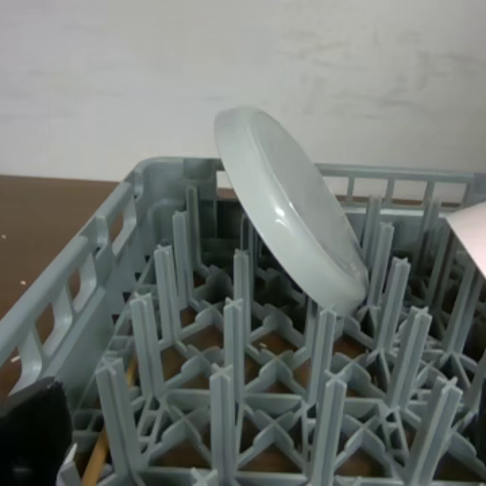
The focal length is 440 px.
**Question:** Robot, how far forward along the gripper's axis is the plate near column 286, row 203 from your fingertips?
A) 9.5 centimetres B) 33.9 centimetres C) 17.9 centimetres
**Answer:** C

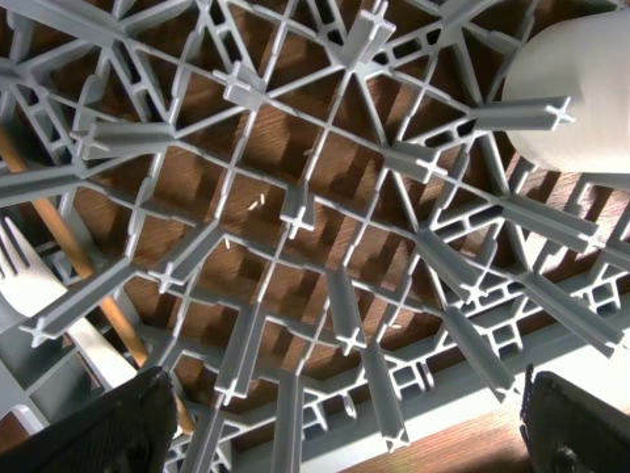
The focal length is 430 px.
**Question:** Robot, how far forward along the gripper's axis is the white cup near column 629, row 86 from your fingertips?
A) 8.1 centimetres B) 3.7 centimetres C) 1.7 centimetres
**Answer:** A

